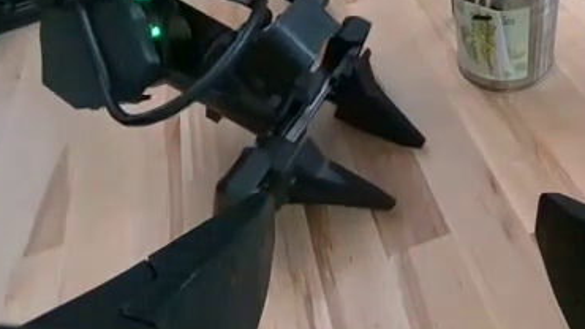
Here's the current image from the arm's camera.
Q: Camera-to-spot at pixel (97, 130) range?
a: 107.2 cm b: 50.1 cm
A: b: 50.1 cm
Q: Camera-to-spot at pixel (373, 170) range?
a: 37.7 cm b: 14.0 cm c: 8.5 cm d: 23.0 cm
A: a: 37.7 cm
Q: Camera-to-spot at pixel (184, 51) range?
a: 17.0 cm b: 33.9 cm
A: b: 33.9 cm
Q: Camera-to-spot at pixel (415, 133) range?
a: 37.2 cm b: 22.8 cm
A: a: 37.2 cm
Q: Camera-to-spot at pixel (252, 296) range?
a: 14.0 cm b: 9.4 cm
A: b: 9.4 cm
